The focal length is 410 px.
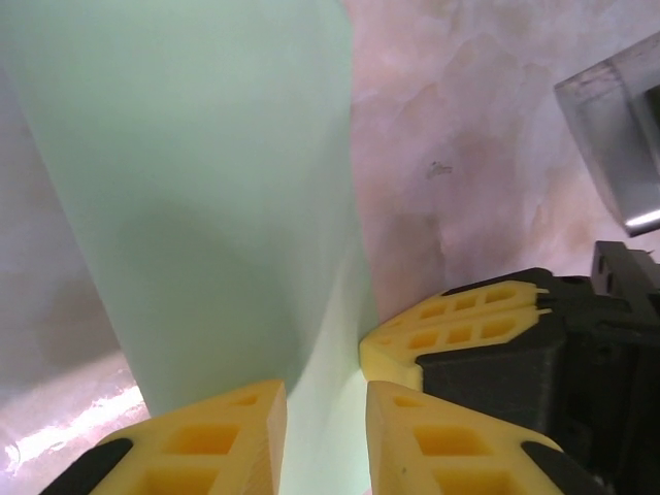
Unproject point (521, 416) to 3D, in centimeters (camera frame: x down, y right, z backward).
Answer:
(4.1, 4.9, -9.9)

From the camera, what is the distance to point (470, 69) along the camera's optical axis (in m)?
0.15

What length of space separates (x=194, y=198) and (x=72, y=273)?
1.37 inches

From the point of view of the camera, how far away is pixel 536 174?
0.620 ft

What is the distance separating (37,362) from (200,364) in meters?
0.04

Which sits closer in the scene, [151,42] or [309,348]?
[151,42]

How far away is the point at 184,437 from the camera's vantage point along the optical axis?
0.07 metres

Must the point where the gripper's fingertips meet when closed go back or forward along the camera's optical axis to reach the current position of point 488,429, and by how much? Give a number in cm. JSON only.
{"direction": "back", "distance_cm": 2.6}

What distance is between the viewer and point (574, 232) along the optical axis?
8.54 inches

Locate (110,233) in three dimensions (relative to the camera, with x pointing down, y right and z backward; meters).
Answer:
(-0.004, -0.053, -0.100)

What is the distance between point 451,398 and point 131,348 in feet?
0.28

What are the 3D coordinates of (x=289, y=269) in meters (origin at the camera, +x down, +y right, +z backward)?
(0.006, -0.011, -0.128)

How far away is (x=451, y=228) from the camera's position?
16.6 cm

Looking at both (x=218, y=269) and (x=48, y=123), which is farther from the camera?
(x=218, y=269)

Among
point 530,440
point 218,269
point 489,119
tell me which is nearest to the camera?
point 530,440

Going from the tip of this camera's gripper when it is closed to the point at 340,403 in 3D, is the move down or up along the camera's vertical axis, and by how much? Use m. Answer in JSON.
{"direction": "down", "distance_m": 0.023}

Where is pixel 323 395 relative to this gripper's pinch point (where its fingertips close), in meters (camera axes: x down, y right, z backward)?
(0.017, -0.001, -0.051)

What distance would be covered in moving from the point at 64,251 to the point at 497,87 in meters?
0.16

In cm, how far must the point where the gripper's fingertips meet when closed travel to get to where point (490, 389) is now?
4.1

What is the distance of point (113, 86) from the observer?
0.307 feet

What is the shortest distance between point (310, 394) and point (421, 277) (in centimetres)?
6.2

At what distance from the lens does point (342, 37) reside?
4.88 inches

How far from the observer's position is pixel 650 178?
0.251 ft

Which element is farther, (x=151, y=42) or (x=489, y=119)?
(x=489, y=119)

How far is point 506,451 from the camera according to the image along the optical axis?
61 mm

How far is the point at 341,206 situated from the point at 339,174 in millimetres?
11

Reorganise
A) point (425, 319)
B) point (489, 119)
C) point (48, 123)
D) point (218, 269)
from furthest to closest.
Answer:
point (489, 119) → point (425, 319) → point (218, 269) → point (48, 123)
